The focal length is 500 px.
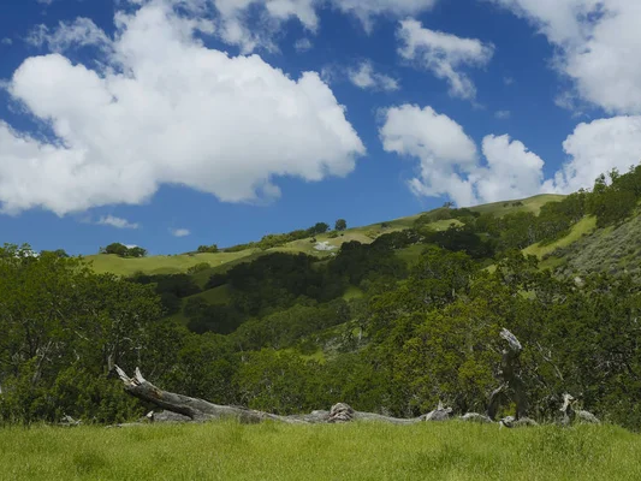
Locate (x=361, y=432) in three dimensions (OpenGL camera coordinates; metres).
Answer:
(1.00, -4.70, -12.26)

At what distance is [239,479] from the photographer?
7.67m

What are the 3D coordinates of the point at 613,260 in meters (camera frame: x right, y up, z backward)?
(43.71, -2.97, -74.57)

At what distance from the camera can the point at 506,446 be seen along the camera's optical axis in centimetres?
1005

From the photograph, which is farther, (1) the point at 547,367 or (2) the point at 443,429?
(1) the point at 547,367

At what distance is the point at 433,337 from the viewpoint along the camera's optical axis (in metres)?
39.0

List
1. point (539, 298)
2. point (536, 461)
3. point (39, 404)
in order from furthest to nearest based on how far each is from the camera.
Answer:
point (539, 298) → point (39, 404) → point (536, 461)

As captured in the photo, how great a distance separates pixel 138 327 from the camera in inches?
1655

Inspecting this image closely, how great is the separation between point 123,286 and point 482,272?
106 feet

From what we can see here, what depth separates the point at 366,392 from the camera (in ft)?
165

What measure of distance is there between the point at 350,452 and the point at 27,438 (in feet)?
24.6

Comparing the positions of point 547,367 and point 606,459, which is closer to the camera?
point 606,459

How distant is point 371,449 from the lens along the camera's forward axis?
33.3 ft

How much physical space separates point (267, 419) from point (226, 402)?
53179mm

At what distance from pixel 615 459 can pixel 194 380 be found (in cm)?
4362

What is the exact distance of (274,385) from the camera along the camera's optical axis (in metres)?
61.0

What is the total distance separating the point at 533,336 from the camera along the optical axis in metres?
35.5

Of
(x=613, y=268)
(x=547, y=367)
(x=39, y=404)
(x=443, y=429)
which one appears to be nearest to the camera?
(x=443, y=429)

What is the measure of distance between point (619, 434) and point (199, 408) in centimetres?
1201

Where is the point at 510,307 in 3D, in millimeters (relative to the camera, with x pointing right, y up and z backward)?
(14591, -5132, -38449)

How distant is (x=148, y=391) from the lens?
15.2 metres

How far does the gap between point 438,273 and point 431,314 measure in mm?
12889
